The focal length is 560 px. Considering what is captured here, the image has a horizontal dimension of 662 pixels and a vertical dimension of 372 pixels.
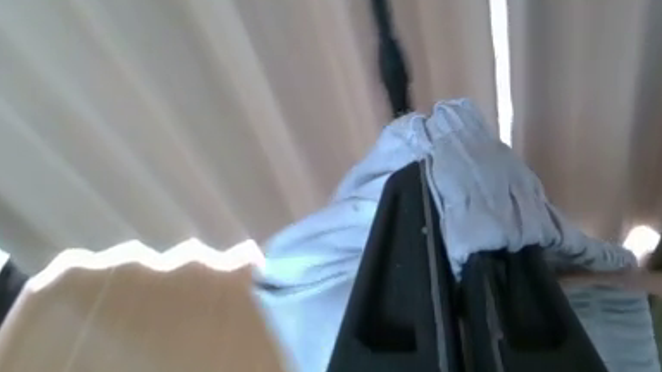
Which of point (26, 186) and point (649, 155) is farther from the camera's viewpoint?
point (26, 186)

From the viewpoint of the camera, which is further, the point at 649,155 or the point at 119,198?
the point at 119,198

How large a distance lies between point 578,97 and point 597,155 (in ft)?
0.470

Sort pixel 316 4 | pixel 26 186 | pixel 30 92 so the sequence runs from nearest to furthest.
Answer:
pixel 316 4
pixel 30 92
pixel 26 186

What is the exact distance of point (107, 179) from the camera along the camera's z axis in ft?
4.096

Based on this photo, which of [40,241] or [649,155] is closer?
[649,155]

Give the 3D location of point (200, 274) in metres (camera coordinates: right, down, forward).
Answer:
(-0.351, 0.246, 1.589)

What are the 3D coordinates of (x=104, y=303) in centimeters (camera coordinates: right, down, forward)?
(-62.2, 33.0, 162.6)

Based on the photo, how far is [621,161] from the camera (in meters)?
0.877

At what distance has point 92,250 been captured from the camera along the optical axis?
154.4 cm

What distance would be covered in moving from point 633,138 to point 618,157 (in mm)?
49

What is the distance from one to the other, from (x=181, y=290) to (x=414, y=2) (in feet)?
3.648

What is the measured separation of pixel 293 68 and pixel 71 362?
1.106 m

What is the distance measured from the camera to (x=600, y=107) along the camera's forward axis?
0.801 m

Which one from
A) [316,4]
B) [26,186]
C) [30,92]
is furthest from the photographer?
[26,186]

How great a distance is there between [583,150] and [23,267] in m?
1.571

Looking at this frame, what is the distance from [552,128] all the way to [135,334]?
3.925 ft

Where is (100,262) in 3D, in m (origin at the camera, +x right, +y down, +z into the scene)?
(-0.623, 0.212, 1.611)

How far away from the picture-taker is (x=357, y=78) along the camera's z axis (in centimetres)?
85.7

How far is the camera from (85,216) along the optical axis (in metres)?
1.398

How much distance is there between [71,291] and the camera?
1693 mm

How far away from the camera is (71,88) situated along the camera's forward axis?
1.038 meters

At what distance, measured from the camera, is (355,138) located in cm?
96.8
